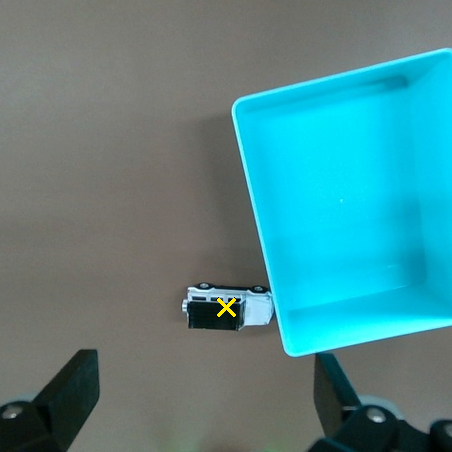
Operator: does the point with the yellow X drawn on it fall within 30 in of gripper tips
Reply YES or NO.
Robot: YES
